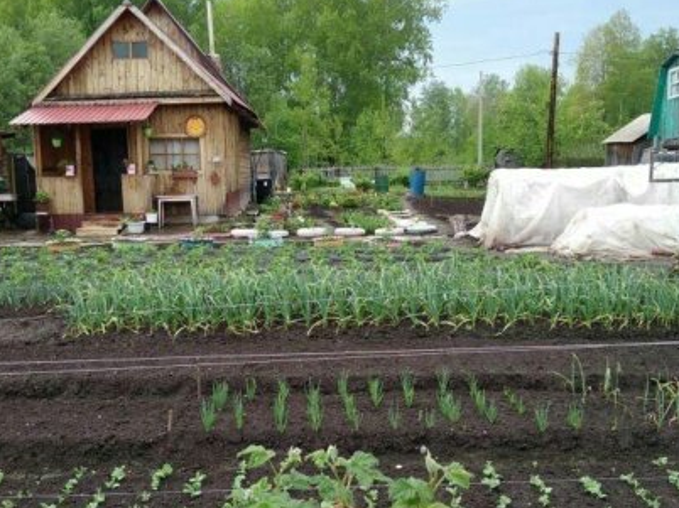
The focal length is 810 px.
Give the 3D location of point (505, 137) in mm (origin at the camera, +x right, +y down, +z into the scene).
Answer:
(8174, -5717, 40896)

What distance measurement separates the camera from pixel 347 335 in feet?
22.0

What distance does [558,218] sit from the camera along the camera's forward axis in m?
14.6

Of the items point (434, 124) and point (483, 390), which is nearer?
point (483, 390)

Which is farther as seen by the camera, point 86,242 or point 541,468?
point 86,242

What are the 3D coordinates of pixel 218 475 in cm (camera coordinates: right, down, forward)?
(-62, 114, 410)

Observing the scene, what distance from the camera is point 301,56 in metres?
44.6

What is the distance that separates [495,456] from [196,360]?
6.62 feet

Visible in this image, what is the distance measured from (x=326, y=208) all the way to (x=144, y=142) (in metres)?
7.76

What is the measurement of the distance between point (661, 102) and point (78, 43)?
22.2 m

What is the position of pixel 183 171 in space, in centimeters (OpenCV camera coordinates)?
(-385, -203, 1986)

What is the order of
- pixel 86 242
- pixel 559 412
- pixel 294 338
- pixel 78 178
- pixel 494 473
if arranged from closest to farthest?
pixel 494 473 < pixel 559 412 < pixel 294 338 < pixel 86 242 < pixel 78 178

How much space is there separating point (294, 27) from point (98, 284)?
4698 centimetres

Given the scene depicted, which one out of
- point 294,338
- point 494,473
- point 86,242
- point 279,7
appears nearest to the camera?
point 494,473

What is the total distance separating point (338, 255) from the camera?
474 inches

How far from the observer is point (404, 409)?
16.3 ft

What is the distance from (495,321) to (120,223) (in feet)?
43.1

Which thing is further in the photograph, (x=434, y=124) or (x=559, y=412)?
(x=434, y=124)

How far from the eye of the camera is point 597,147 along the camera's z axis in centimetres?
4399

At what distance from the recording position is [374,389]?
492 centimetres

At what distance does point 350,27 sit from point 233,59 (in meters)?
10.5

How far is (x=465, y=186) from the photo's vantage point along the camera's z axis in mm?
34777

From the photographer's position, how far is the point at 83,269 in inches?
429
